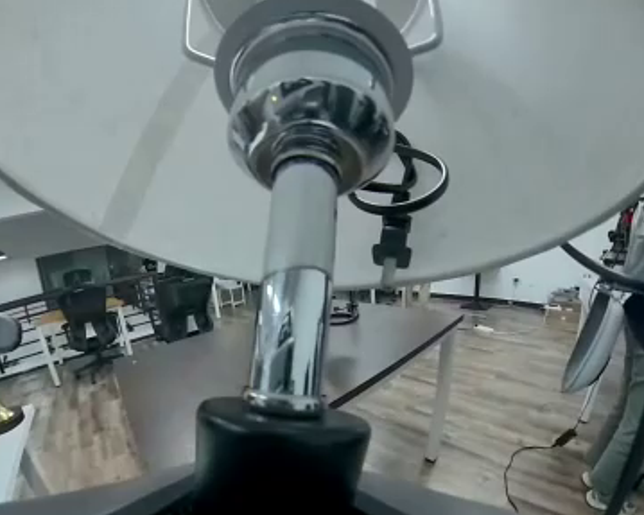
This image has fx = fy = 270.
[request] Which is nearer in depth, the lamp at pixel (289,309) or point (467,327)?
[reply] The lamp at pixel (289,309).
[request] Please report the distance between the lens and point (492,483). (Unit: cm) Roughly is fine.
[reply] ~88 cm.
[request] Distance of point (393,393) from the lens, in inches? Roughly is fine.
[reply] ~67 in.
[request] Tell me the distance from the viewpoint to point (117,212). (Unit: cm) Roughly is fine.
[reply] ~11 cm.
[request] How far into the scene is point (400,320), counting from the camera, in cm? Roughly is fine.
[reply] ~104 cm.
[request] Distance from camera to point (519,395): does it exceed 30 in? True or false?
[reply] True.
